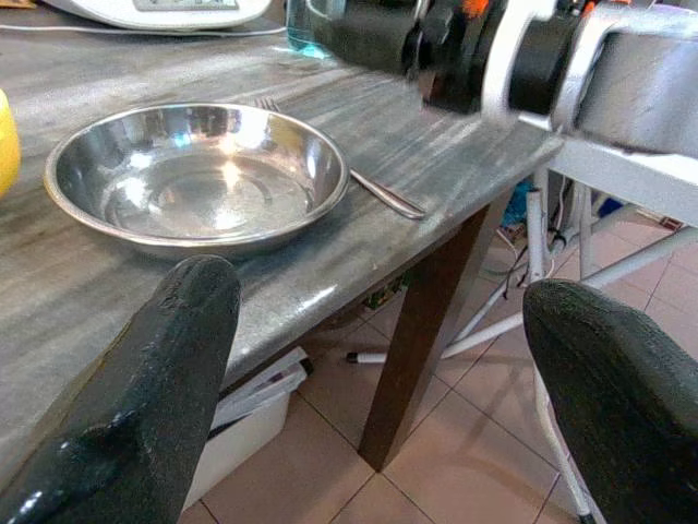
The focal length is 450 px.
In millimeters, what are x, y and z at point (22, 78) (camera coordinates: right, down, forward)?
(-287, -160, 385)

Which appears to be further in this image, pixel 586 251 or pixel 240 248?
pixel 586 251

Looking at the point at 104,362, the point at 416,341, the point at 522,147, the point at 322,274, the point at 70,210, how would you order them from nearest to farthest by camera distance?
the point at 104,362
the point at 70,210
the point at 322,274
the point at 522,147
the point at 416,341

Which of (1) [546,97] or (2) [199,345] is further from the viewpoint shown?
(1) [546,97]

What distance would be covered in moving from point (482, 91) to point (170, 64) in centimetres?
36.8

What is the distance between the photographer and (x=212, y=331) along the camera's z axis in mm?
83

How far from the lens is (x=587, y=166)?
48.3 cm

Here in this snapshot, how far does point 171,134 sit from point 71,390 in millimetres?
270

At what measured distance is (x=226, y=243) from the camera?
21.2cm

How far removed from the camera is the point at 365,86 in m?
0.491

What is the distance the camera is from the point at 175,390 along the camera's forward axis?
0.219 ft

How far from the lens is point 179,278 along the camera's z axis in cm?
8.4

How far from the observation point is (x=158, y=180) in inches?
11.01

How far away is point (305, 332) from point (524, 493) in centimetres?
86.7

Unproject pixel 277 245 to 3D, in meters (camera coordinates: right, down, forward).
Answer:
(-0.041, -0.009, 0.243)

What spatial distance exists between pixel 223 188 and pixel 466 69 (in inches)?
6.44

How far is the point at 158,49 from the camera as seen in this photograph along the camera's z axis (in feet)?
1.605

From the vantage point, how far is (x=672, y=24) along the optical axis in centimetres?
17.7

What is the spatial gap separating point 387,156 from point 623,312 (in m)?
0.307

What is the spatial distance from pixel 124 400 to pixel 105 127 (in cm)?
26.4

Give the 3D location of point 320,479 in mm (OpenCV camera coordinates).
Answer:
(-64, 414, 850)

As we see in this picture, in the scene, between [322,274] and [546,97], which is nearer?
[546,97]

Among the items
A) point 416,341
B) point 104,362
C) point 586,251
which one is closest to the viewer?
point 104,362
